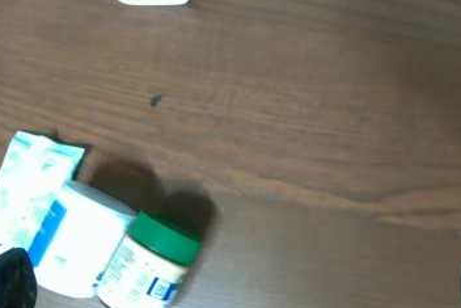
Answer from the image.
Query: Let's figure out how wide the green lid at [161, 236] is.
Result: 1 in
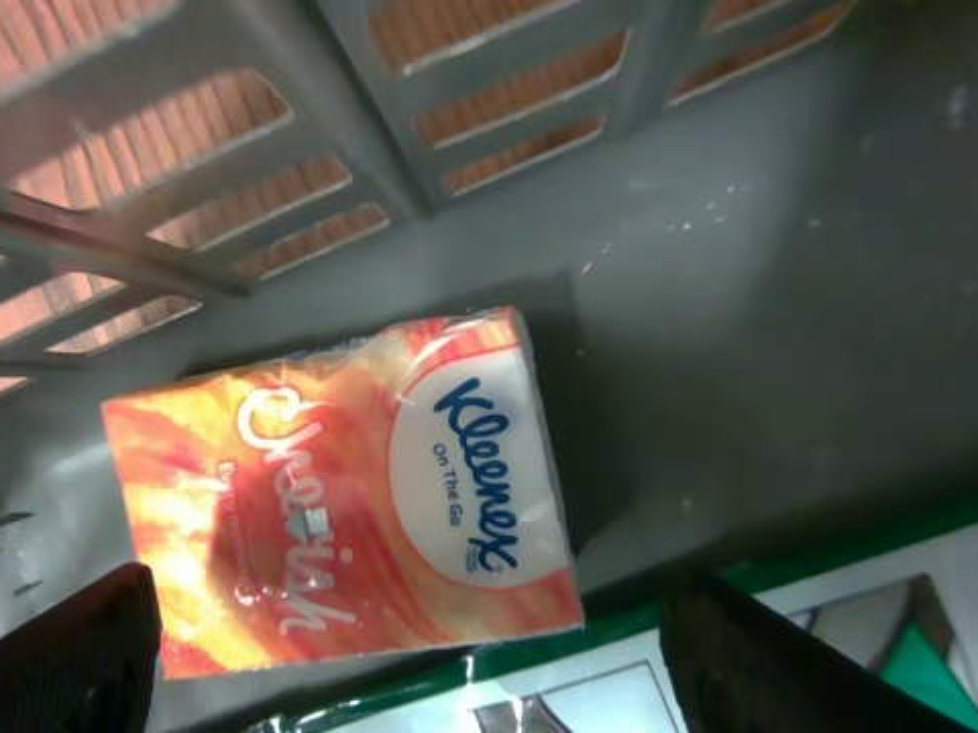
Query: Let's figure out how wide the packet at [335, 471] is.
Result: 2 in
